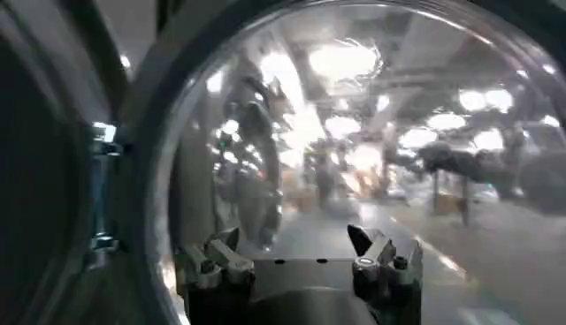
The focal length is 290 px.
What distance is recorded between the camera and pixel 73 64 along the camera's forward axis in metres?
0.314

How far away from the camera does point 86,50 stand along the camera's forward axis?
0.319 meters

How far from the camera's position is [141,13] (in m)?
0.396

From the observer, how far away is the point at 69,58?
0.310m

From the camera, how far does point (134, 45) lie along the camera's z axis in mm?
385

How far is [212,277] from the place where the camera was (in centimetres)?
14.1

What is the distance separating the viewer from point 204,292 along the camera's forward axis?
140 mm

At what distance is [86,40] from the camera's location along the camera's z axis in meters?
0.316

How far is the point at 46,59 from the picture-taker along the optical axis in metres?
0.296
